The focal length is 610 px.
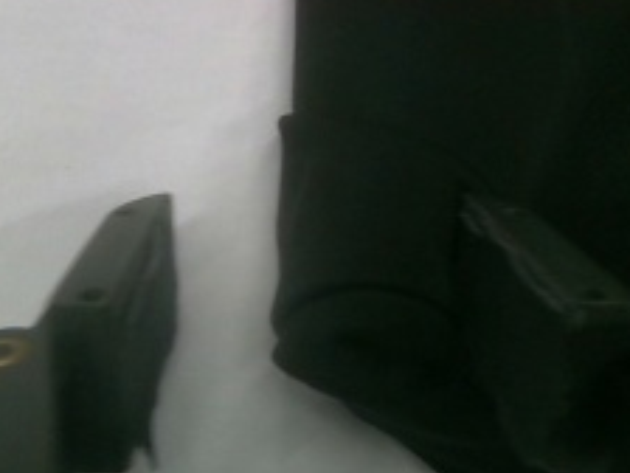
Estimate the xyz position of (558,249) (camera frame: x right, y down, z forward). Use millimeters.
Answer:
(33, 2, 88)

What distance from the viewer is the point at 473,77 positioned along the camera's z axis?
0.443 ft

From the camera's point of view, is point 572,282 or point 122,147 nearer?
point 572,282

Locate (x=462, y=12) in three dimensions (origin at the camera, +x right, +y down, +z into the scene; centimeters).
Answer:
(3.4, -5.2, 14.3)

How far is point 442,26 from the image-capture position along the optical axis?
13.8 cm

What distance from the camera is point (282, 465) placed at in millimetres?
105

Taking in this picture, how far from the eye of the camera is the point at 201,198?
0.115 m

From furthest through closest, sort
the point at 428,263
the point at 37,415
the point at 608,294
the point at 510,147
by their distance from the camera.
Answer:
the point at 510,147, the point at 428,263, the point at 608,294, the point at 37,415

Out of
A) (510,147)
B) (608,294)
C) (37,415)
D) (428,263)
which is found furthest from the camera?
(510,147)

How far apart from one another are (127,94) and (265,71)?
2.9 cm

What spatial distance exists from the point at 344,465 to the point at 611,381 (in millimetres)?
46

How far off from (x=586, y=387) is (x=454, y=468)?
3.1 centimetres

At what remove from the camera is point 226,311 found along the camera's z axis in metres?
0.109

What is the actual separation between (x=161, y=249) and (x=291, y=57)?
2.24 inches

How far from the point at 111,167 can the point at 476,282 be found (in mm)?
68

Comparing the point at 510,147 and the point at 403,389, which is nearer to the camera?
the point at 403,389

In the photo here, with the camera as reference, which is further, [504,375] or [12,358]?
[504,375]

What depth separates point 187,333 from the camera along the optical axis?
107 mm

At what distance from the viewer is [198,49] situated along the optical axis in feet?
0.410

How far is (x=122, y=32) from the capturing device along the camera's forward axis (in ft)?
0.397

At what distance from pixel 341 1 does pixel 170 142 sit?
0.159 feet

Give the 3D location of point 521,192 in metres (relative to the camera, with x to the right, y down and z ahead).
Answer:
(0.041, -0.009, 0.128)

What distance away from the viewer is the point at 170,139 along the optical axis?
11.7cm
